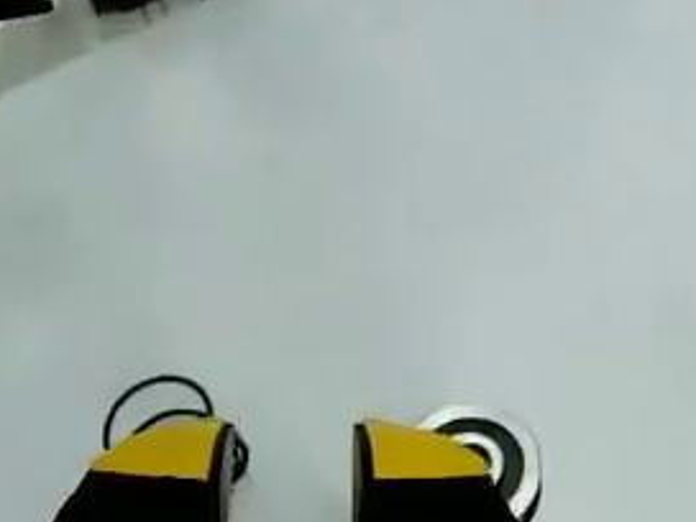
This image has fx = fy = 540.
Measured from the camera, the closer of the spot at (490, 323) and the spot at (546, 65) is the spot at (490, 323).
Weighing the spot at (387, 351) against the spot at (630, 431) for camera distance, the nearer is the spot at (630, 431).
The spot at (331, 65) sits 0.357 meters from the camera.
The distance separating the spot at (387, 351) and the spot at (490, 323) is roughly 0.038 meters.
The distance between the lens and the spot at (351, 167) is 0.271 meters.
